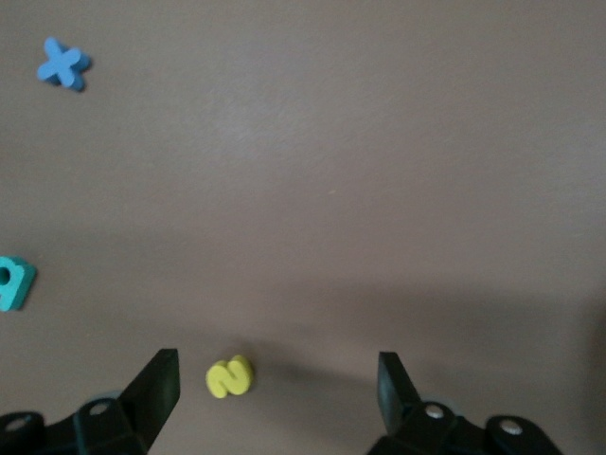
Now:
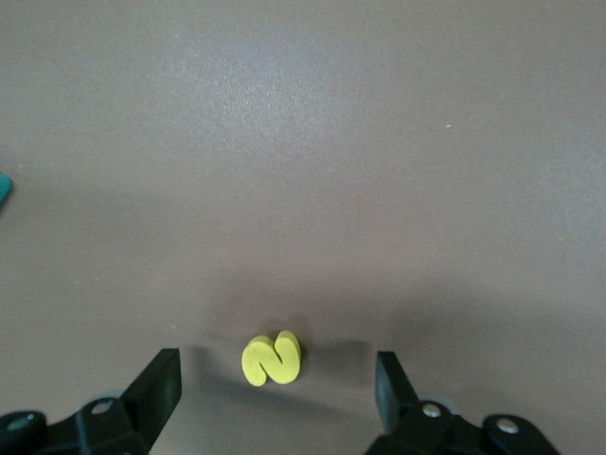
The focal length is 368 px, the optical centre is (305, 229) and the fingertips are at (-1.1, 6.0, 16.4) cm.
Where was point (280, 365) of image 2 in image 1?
[235, 381]
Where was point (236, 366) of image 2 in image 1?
[203, 383]
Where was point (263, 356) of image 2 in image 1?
[222, 376]
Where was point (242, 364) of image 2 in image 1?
[207, 382]
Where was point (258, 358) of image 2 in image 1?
[218, 378]
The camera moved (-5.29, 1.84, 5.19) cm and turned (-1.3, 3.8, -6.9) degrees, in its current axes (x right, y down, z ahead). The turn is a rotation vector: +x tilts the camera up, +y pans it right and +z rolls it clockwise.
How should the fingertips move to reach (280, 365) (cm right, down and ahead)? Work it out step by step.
Same point in image 1: (235, 381)
Lens distortion: small
With the camera's turn undone = (235, 381) rotated by (1.3, -3.8, 6.9) degrees = (193, 363)
Disparity in x = 193 - 280 = -87 px
Pixels from centre = 193 - 305 = -112 px
Depth = (focal length * move right - pixels from centre * move ahead) / disparity = (368 * (-5.29) - (-112) * 5.19) / (-87) = (-1946.72 - (-581.28)) / (-87) = -1365.44 / (-87) = 15.7 cm
Right of the camera = (x - centre x) * depth / focal length = (280 - 305) * 15.7 / 368 = -1.1 cm
Down from the camera = (y - centre y) * depth / focal length = (365 - 229) * 15.7 / 368 = 5.8 cm
From the fingertips = (right, down, depth) - fingertips = (-1.1, 5.8, 15.7) - (-1.1, 6.0, 16.4) = (0.0, -0.2, -0.7) cm
Between the fingers? yes
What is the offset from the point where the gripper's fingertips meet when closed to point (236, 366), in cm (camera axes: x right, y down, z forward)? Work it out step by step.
Same point in image 1: (203, 383)
Lens distortion: small
With the camera's turn undone = (203, 383) rotated by (1.3, -3.8, 6.9) degrees = (160, 362)
Disparity in x = 160 - 236 = -76 px
Pixels from centre = 160 - 305 = -145 px
Depth = (focal length * move right - pixels from centre * move ahead) / disparity = (368 * (-5.29) - (-145) * 5.19) / (-76) = (-1946.72 - (-752.55)) / (-76) = -1194.17 / (-76) = 15.7 cm
Right of the camera = (x - centre x) * depth / focal length = (236 - 305) * 15.7 / 368 = -2.9 cm
Down from the camera = (y - centre y) * depth / focal length = (366 - 229) * 15.7 / 368 = 5.8 cm
From the fingertips = (right, down, depth) - fingertips = (-2.9, 5.8, 15.7) - (-1.1, 6.0, 16.4) = (-1.8, -0.2, -0.7) cm
Between the fingers? yes
